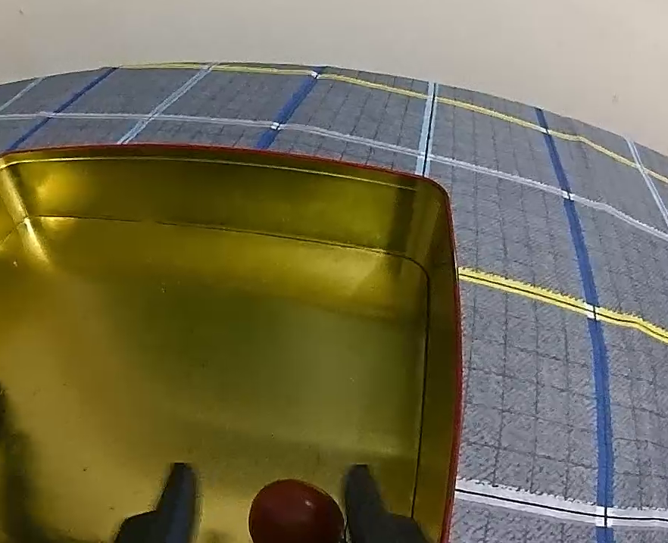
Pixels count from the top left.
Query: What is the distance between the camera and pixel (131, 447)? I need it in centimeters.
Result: About 14.7 cm from the camera.
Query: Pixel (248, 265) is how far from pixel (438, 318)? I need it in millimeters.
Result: 93 mm or so.
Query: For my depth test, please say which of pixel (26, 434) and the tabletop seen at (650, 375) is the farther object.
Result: My answer is the tabletop seen at (650, 375).
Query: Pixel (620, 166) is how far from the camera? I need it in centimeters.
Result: Estimated at 35.2 cm.
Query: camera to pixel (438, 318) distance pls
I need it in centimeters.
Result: About 16.8 cm.
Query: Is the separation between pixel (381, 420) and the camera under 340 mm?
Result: Yes.
